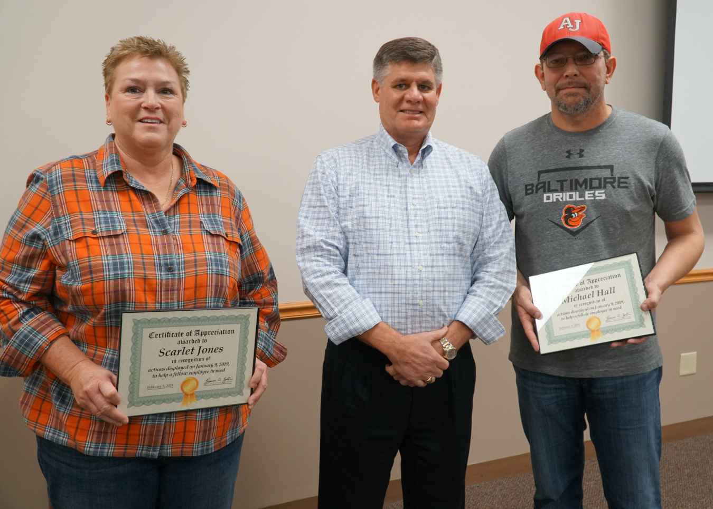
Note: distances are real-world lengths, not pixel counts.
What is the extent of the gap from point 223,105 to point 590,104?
4.22ft

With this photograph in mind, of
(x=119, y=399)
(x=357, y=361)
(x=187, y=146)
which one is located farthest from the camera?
(x=187, y=146)

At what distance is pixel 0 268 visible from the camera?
1.26 meters

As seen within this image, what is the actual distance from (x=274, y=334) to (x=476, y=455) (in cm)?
163

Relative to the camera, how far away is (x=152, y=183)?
1.39m

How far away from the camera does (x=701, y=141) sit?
9.45 ft

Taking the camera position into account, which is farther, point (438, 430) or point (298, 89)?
point (298, 89)

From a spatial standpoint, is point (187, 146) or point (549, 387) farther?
point (187, 146)

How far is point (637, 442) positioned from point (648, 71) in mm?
2064

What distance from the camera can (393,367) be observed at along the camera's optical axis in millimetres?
1472

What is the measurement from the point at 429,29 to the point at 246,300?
5.03 ft

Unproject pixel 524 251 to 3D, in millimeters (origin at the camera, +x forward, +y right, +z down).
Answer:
(1731, 533, -8)

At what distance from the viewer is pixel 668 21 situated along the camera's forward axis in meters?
2.76

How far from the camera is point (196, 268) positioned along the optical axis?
132cm

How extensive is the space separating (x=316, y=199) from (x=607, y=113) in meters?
0.95

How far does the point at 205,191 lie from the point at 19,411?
45.2 inches

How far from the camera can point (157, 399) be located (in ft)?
4.07

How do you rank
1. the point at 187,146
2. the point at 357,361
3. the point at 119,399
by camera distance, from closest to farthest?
1. the point at 119,399
2. the point at 357,361
3. the point at 187,146

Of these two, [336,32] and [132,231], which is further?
[336,32]

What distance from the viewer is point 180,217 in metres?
1.35

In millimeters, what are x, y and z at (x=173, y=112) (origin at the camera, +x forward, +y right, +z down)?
(1372, -461, -358)

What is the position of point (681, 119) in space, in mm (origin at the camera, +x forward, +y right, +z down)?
(2830, 1688, -699)

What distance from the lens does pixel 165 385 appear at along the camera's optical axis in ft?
4.09
